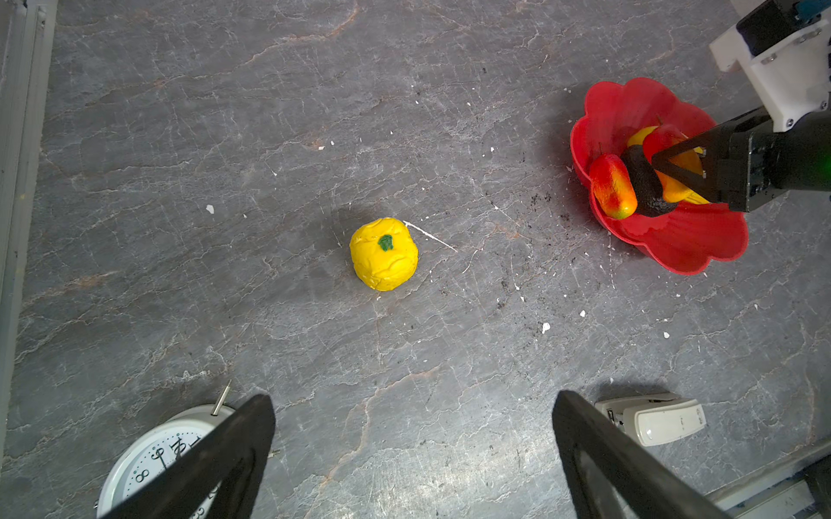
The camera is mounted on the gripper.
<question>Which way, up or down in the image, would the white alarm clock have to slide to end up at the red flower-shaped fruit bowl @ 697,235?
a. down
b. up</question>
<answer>b. up</answer>
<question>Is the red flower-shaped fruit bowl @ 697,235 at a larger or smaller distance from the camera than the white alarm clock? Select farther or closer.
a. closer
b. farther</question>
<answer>b. farther</answer>
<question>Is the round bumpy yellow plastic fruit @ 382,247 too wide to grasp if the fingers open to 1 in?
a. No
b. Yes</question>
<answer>b. Yes</answer>
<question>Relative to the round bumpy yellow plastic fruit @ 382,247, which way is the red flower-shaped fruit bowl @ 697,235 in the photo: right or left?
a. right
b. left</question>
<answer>a. right</answer>
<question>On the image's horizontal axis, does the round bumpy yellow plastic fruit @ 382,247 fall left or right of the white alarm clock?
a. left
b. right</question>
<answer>b. right</answer>
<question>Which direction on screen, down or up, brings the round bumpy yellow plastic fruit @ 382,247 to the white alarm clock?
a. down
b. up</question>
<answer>a. down</answer>
